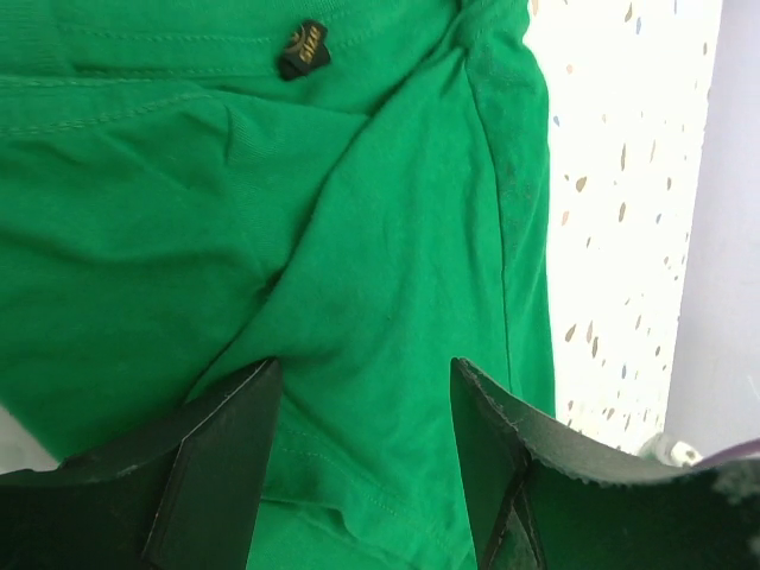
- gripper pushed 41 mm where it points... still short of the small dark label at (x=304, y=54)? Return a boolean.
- true
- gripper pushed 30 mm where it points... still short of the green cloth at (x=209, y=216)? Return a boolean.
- false
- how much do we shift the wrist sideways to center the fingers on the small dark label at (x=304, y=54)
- Laterally, the small dark label at (x=304, y=54) lies away from the gripper tips by 15 mm to the left.
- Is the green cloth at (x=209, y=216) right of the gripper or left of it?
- Measured against the claw, the green cloth at (x=209, y=216) lies left.
